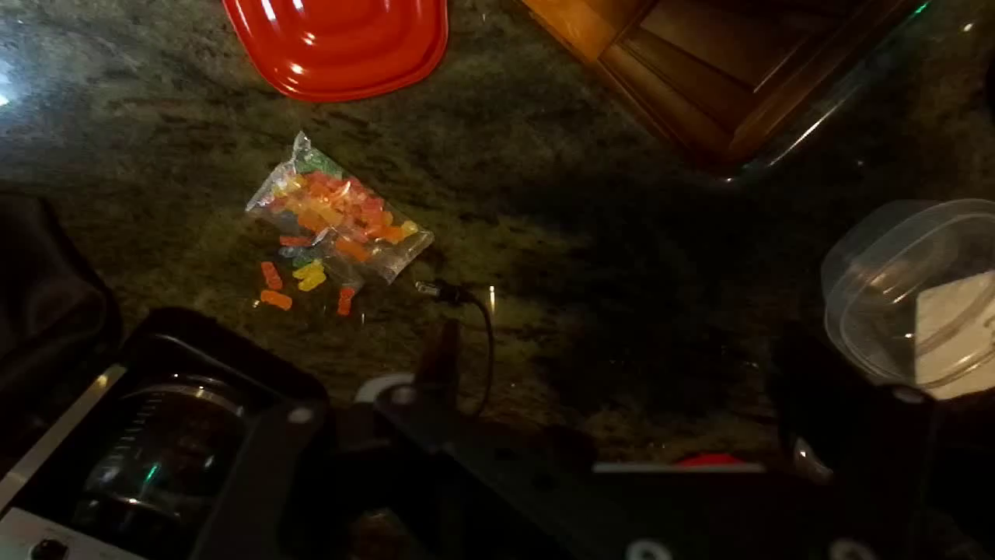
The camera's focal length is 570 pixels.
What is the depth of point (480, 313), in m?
0.560
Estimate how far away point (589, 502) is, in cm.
7.7
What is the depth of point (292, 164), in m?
0.479
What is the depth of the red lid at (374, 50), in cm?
41.7
